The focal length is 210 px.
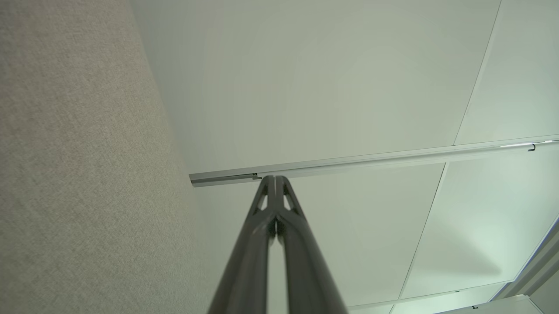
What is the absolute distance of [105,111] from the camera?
0.708 ft

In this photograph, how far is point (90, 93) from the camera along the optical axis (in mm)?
199

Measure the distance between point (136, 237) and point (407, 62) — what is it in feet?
2.384

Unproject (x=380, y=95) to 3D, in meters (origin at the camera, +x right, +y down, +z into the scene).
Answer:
(0.309, -0.168, 0.647)

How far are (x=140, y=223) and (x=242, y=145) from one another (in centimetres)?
47.1

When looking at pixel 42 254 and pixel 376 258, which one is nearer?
pixel 42 254

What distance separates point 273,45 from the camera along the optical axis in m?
0.568

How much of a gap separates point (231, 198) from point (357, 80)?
0.587 meters

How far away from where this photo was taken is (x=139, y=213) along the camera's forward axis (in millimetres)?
252

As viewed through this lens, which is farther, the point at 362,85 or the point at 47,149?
the point at 362,85

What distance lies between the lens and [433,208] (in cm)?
87.7

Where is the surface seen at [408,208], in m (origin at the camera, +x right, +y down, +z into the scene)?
(0.532, 0.236, 0.872)

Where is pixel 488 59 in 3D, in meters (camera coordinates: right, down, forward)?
(0.616, -0.268, 0.602)

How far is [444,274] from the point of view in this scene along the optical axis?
3.612 ft

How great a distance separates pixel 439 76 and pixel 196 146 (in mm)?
772

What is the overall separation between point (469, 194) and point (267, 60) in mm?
937

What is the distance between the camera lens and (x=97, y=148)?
19.9cm

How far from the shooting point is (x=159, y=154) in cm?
31.8

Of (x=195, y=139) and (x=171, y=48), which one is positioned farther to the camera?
(x=195, y=139)

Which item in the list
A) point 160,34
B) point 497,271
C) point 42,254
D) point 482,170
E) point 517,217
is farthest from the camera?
point 497,271

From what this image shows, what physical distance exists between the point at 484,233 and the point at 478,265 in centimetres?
27.2

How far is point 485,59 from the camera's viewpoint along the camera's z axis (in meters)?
0.601

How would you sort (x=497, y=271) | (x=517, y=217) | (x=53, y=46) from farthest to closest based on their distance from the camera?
(x=497, y=271), (x=517, y=217), (x=53, y=46)
